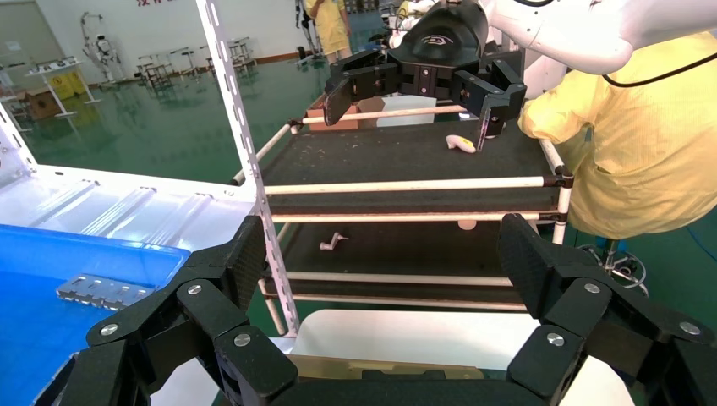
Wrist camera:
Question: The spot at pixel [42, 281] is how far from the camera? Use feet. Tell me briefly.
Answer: Estimated at 1.6ft.

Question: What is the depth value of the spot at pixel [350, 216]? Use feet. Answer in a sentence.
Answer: It's roughly 3.9ft from the lens.

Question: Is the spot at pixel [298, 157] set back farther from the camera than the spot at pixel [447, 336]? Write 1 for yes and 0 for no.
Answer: 1

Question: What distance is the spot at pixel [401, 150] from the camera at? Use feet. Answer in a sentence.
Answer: I'd say 4.8ft.

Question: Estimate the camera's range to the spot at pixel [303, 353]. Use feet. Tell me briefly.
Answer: Roughly 2.4ft.

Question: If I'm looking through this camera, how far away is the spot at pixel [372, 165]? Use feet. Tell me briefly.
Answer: About 4.5ft.

